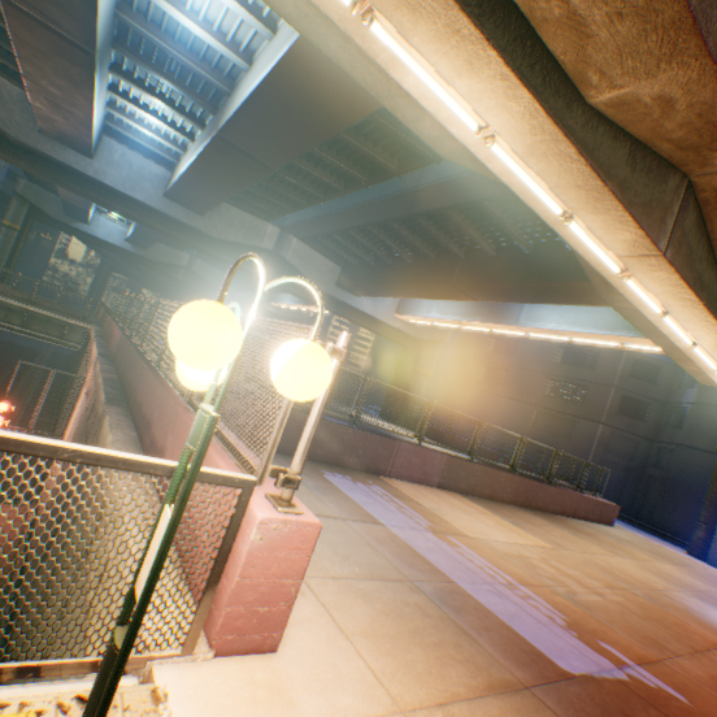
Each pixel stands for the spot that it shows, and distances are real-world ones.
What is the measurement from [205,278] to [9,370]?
20.5 m

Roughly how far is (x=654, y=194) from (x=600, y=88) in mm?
2720

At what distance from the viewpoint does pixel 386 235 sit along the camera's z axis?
817 inches

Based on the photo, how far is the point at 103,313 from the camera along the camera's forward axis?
82.7 ft

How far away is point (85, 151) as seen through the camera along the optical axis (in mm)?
18848

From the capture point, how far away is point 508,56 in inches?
202

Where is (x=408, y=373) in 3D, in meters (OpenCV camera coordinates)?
(4.05, 1.23, 34.15)

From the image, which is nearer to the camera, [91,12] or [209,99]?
[91,12]

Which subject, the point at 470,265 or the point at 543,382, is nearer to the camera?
the point at 470,265

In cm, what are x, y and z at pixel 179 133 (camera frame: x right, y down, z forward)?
(-720, -906, 1657)

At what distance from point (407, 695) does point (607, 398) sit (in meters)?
35.1

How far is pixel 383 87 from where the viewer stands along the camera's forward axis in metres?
7.12

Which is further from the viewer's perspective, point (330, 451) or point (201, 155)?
point (201, 155)

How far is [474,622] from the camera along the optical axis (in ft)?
14.3

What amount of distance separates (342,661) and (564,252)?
1528 centimetres

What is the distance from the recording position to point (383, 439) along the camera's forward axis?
10.1m

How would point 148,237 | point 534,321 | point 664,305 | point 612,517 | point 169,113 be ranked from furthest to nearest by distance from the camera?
point 148,237, point 534,321, point 612,517, point 169,113, point 664,305

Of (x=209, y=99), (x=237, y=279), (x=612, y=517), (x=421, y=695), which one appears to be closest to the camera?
(x=421, y=695)

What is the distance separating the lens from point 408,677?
10.2ft

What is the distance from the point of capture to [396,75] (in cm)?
591

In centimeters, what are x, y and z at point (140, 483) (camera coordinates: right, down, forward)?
(-240, 138, 452)

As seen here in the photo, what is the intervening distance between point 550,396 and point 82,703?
38.6 meters

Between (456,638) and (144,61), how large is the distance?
1662cm
